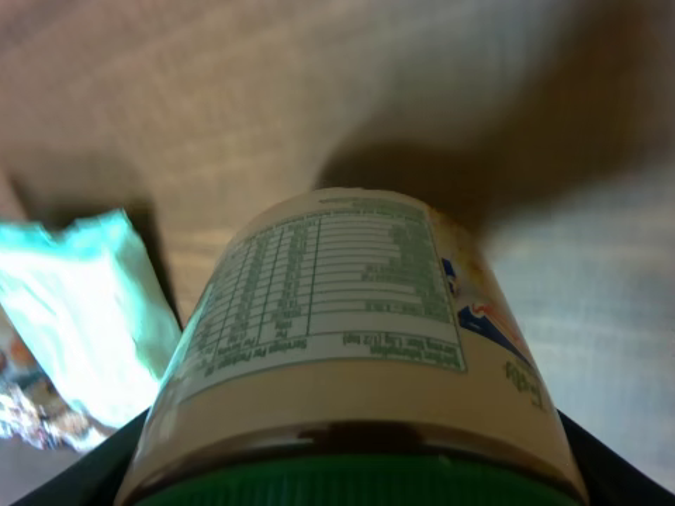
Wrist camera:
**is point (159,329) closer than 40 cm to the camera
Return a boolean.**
True

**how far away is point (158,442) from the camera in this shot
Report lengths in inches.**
2.5 in

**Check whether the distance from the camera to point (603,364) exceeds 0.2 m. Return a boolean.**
False

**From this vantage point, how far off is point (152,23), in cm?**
13.4 cm

